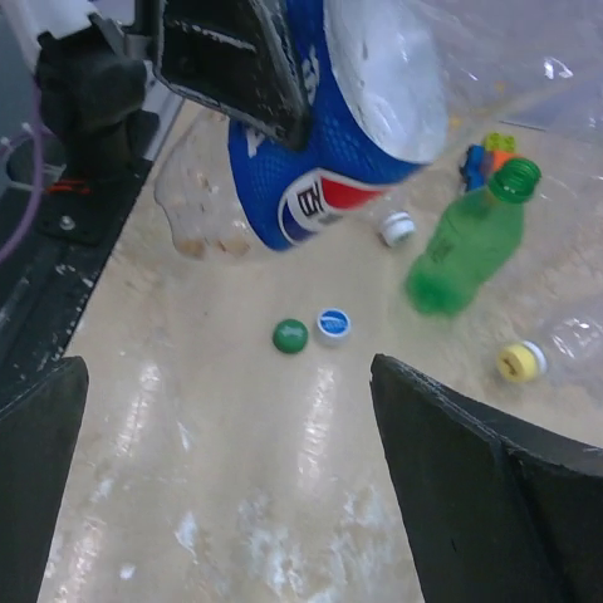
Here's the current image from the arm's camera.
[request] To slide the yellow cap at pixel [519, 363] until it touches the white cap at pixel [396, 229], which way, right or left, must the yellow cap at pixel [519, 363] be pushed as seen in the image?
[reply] left
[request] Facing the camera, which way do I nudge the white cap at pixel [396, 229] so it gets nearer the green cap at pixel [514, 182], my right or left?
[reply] left
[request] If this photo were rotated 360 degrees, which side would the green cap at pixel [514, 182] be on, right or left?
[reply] right
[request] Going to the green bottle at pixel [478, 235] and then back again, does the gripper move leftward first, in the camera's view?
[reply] no
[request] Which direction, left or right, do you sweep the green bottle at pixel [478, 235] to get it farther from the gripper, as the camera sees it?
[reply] right
